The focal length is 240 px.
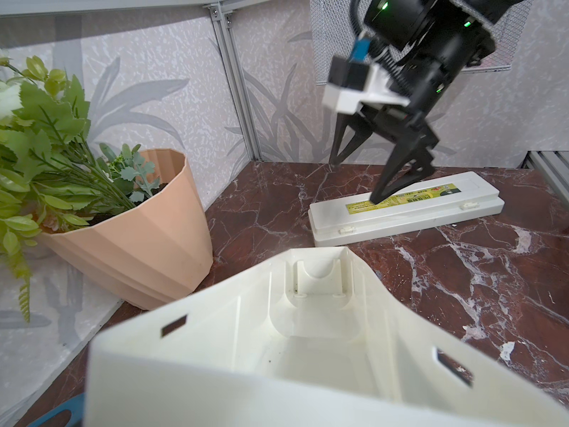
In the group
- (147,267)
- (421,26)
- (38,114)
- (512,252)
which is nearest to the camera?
(38,114)

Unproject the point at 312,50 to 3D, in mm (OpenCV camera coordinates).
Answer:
(71, -378, 589)

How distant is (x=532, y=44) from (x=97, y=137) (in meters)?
0.806

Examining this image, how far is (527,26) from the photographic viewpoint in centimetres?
42.5

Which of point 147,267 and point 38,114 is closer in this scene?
point 38,114

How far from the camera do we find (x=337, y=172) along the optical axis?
0.618 m

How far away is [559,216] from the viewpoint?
0.387 m

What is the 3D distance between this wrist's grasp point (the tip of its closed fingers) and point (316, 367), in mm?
48

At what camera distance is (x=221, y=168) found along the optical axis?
0.687 m

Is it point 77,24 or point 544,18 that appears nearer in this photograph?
point 77,24

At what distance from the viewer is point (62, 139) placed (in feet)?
0.810

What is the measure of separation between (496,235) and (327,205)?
28.6 centimetres

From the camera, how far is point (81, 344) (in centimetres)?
38.6

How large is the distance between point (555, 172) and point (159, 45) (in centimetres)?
84.3

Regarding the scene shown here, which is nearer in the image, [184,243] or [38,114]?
[38,114]

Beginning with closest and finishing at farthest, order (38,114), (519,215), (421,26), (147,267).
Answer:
1. (38,114)
2. (421,26)
3. (147,267)
4. (519,215)

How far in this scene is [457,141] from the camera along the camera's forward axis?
57.8 centimetres

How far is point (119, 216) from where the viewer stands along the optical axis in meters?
0.274

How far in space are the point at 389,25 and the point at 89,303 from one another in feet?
1.878

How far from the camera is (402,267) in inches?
14.70

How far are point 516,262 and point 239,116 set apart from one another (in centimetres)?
71.5

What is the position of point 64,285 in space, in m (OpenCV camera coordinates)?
(-0.336, 0.104, 0.384)

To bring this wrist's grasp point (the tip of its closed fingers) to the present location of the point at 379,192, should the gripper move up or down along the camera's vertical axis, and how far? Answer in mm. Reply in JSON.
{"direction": "up", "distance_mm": 74}

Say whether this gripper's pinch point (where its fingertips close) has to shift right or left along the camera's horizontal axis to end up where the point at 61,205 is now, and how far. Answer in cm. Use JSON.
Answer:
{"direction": "left", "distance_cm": 23.2}

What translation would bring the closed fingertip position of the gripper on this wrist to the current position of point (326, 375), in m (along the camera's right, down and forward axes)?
(0.018, 0.028, 0.027)

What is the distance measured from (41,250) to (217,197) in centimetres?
33.4

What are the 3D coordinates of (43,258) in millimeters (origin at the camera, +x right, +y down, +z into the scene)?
(-344, 60, 360)
